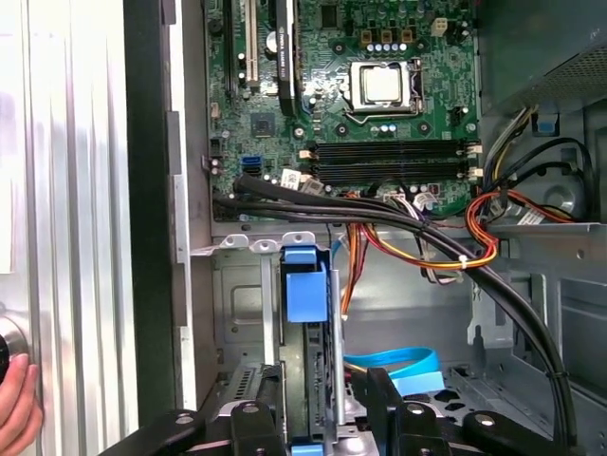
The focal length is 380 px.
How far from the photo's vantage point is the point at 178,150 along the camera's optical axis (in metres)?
0.187

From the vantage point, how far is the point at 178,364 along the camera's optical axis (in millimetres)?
186

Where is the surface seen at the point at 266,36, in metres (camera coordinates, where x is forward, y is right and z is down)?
(0.335, -0.034, -0.176)

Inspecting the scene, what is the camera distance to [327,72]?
0.339 metres

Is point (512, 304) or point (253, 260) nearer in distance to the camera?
point (512, 304)

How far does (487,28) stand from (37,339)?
1.669ft

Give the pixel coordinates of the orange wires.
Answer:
[490, 249]

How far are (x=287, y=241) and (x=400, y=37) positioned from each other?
0.250 metres

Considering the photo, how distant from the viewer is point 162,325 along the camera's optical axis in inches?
7.14

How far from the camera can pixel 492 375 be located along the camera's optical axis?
333 millimetres

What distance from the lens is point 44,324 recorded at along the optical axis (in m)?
0.353

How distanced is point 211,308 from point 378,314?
15.5cm

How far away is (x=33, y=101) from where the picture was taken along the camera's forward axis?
35.2cm

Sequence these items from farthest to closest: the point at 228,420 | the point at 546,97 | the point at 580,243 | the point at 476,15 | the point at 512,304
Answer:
the point at 476,15, the point at 546,97, the point at 512,304, the point at 580,243, the point at 228,420

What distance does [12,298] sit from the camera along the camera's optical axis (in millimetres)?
352

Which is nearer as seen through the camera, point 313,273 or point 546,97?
point 313,273

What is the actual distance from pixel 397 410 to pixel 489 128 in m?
0.324

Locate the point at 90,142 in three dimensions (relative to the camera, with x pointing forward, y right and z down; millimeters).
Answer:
(353, -203, -85)
